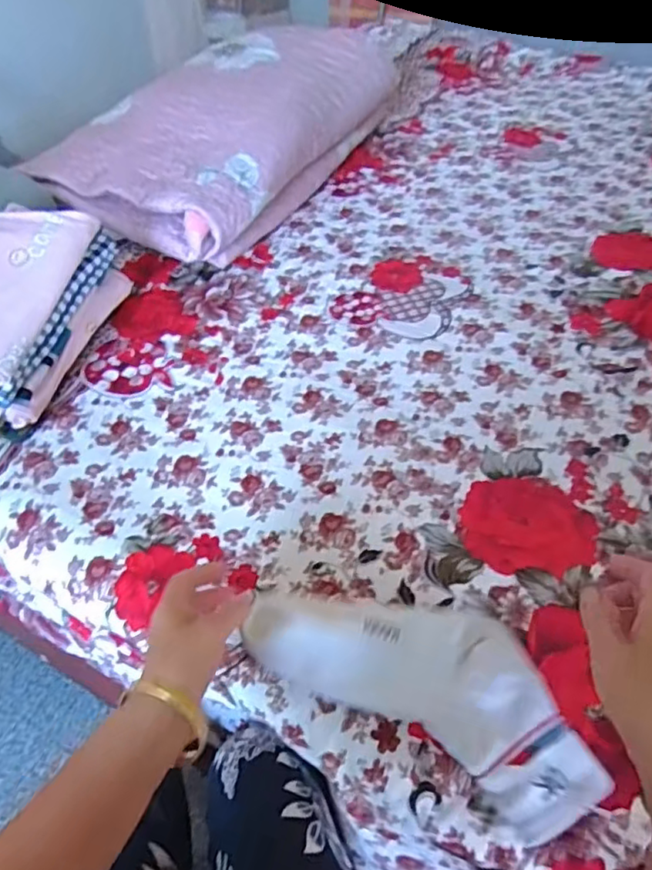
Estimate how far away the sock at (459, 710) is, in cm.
45.7
